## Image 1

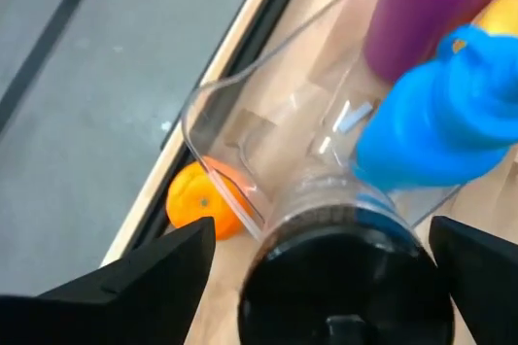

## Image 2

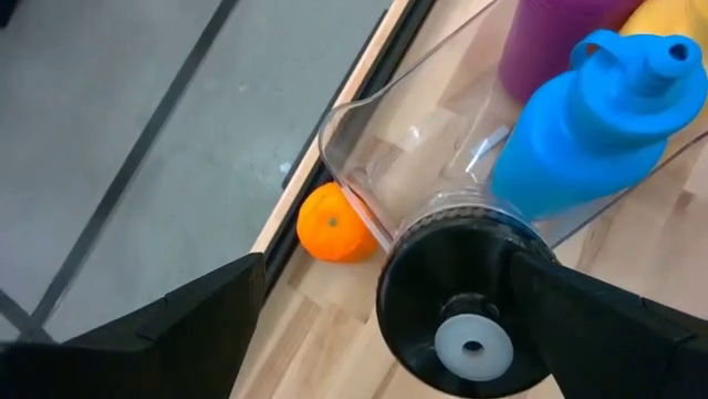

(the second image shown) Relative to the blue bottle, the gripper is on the left.
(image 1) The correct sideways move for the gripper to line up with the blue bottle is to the right.
